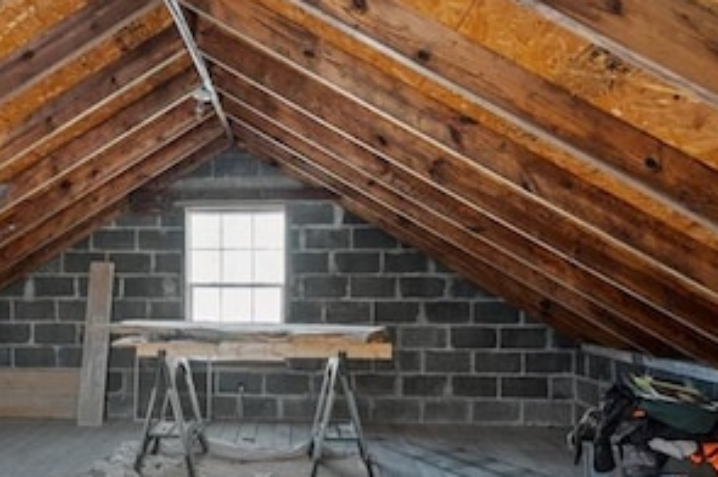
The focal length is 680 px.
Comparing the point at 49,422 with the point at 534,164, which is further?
the point at 49,422

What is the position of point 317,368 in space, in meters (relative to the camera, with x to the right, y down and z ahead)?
(-0.43, 1.26, 6.46)

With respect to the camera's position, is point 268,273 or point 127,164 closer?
point 127,164

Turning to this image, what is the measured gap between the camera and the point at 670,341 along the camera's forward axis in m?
4.53

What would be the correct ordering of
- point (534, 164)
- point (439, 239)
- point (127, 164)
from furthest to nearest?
point (439, 239) > point (127, 164) > point (534, 164)

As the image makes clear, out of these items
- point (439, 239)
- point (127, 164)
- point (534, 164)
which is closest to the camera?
point (534, 164)

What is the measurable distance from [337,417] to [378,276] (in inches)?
55.5

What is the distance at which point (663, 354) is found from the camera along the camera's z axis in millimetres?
5167

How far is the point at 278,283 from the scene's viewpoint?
6.61m

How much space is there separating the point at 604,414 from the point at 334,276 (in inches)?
127

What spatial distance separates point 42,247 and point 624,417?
4.79 metres

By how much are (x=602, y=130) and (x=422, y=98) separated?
0.83 meters

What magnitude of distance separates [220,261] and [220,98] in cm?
213

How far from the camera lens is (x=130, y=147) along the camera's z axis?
484 centimetres

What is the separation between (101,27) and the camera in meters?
2.88

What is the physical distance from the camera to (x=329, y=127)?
389cm

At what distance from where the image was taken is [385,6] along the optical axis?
7.44ft

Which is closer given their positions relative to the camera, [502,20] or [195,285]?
[502,20]

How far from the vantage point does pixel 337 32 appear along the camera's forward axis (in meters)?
2.77

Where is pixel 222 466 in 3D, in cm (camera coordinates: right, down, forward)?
(-102, 168, 477)

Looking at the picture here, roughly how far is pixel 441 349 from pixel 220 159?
2.82 metres

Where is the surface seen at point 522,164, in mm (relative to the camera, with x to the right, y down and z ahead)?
(626, -289, 2913)

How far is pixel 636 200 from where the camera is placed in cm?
284
